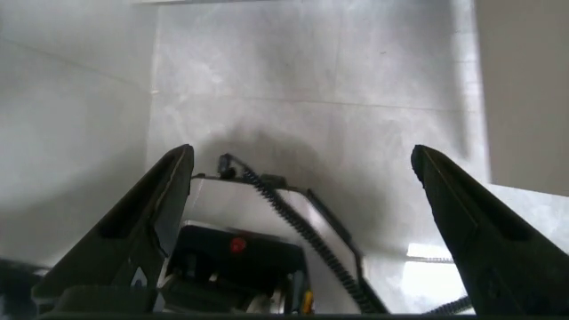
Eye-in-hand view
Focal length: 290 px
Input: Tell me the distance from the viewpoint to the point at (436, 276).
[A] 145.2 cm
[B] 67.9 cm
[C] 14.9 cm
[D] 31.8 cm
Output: [B] 67.9 cm
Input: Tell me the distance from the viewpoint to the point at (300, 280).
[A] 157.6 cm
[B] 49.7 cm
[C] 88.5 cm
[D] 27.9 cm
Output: [B] 49.7 cm
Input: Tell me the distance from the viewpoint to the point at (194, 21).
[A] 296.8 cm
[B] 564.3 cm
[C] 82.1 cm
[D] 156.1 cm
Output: [C] 82.1 cm
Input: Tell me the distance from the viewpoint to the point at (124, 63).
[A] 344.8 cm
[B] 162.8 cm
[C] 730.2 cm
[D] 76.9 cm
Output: [D] 76.9 cm
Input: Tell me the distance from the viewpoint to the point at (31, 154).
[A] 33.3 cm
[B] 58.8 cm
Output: [B] 58.8 cm
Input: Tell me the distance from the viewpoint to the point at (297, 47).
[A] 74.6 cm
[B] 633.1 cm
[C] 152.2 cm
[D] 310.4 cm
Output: [A] 74.6 cm
